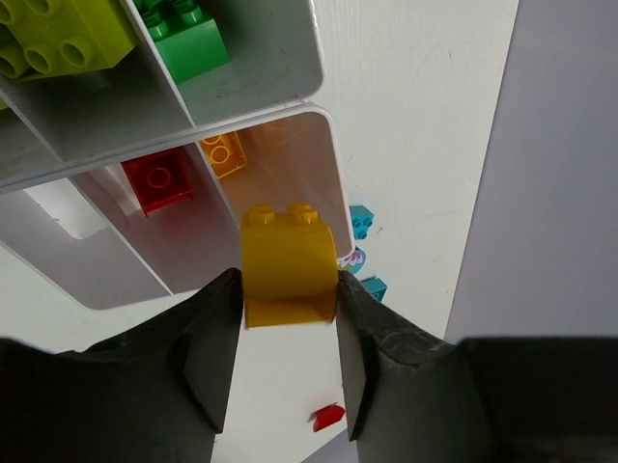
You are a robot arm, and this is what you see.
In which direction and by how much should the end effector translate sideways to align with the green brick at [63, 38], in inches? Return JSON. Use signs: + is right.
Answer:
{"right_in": -2.8}
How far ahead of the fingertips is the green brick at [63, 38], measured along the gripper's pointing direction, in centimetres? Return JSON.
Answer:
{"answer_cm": 4.4}
